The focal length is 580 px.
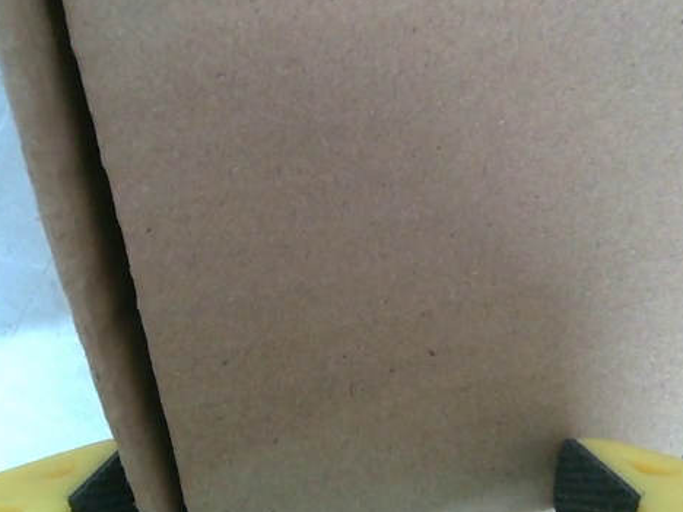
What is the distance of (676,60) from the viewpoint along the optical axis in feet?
0.247

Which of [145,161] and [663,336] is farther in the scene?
[663,336]

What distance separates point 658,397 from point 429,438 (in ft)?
0.129

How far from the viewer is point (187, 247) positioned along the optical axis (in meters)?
0.067

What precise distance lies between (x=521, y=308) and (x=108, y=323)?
0.178 feet

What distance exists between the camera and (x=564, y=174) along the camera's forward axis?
7.5 centimetres

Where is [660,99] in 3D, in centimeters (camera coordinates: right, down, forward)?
(4.3, -2.1, 7.6)

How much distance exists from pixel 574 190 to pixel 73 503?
0.247ft

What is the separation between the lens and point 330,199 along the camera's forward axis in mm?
69

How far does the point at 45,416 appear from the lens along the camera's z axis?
122 mm

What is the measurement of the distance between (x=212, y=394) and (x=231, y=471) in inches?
0.49

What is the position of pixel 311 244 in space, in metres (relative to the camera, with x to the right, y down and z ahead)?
(-0.004, -0.001, 0.071)

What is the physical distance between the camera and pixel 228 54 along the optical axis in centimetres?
6.2

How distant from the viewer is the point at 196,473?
77mm

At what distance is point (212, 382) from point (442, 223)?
0.117 ft

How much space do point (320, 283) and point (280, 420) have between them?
2.0 centimetres

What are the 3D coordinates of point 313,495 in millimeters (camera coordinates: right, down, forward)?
(-4, 34, 82)

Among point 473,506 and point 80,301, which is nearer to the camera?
point 80,301

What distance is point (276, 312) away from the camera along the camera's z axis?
0.237 ft

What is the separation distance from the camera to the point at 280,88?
0.064 meters
